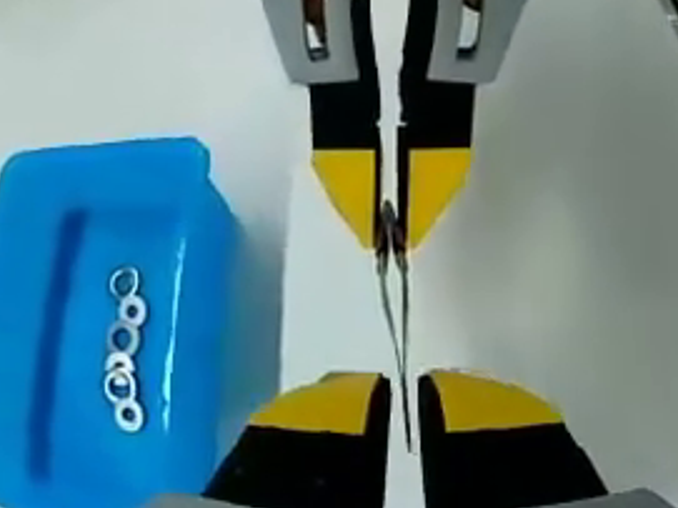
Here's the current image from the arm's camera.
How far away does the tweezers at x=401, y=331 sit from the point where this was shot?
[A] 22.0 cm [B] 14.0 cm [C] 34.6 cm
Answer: A
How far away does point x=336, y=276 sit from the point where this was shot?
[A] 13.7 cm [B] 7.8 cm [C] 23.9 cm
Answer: C
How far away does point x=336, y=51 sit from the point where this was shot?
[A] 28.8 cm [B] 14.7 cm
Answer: B
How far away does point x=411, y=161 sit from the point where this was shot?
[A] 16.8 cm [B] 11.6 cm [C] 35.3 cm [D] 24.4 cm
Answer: A
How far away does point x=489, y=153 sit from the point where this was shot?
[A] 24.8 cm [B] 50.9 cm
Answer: A
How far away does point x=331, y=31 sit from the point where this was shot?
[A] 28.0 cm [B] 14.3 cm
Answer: B
